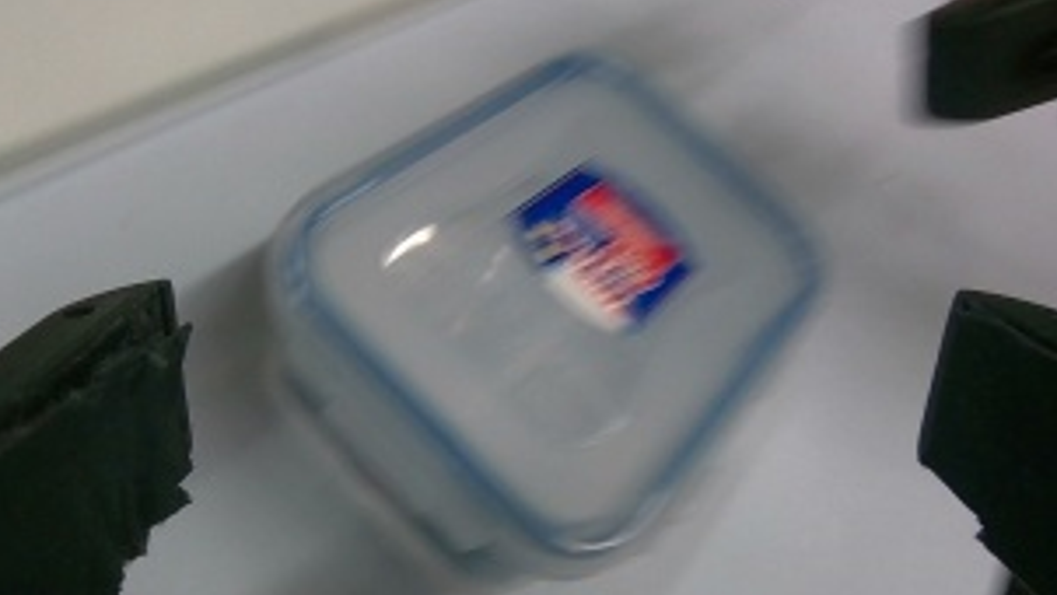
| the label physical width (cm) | 3.5 |
